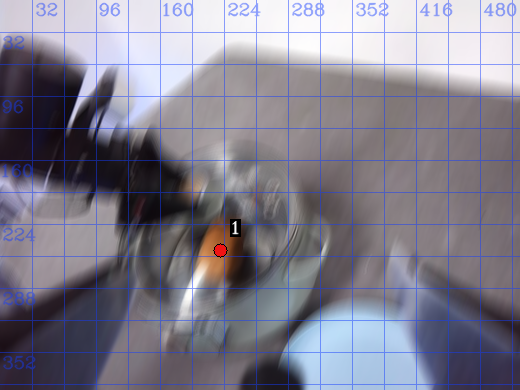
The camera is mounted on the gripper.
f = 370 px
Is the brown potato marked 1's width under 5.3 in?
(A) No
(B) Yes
B
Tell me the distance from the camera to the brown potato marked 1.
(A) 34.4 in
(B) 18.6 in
B
